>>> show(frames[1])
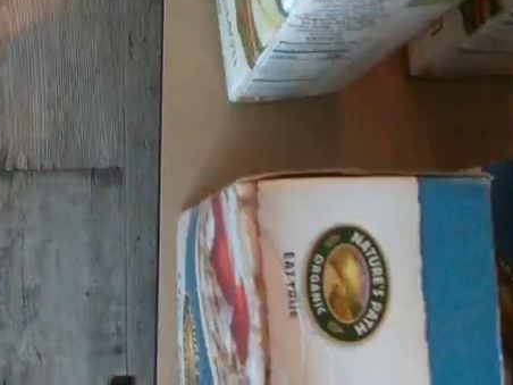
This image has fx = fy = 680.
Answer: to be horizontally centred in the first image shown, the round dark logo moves left.
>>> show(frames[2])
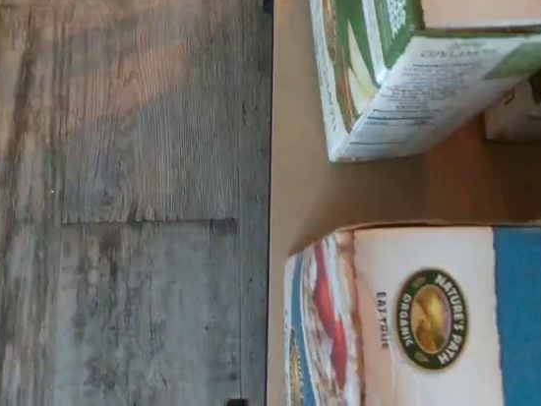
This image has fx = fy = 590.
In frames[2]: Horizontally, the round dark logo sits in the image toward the right.
